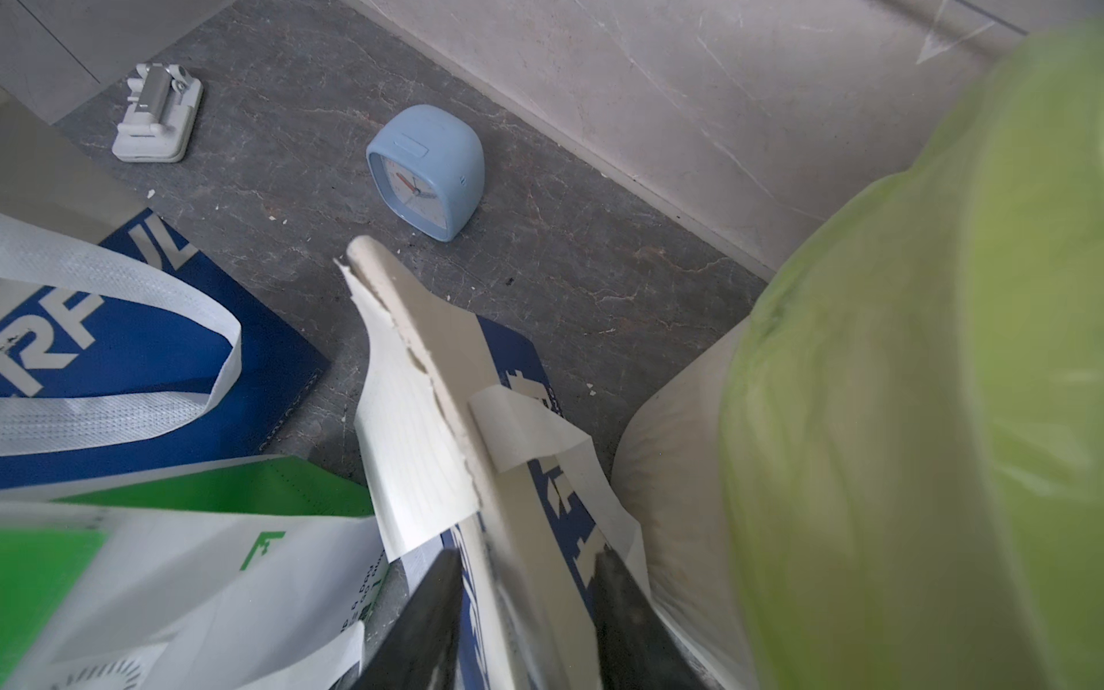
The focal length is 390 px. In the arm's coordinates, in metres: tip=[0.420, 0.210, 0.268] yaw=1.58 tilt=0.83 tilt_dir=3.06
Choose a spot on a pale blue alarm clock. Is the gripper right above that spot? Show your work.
Pale blue alarm clock: pixel (427, 170)
Spot straight below the gripper: (534, 566)
Error right in the image ~ -0.076 m
Error up in the image ~ 0.256 m
Image right, in the arm's axes = (cos(yaw), sin(yaw)) = (cos(1.58), sin(1.58)) = (-0.009, 1.000)
Image up, in the arm's axes = (-sin(yaw), cos(yaw)) = (-1.000, -0.009)
Move = error right * image right + error up * image up = -0.076 * (-0.009, 1.000) + 0.256 * (-1.000, -0.009) = (-0.255, -0.078) m
New position = tip + move = (0.420, 0.210) + (-0.255, -0.078) = (0.165, 0.132) m
Length of the move = sqrt((-0.255)**2 + (-0.078)**2) = 0.267 m
Lined up (within 0.02 m)? 0.267 >= 0.02, so no
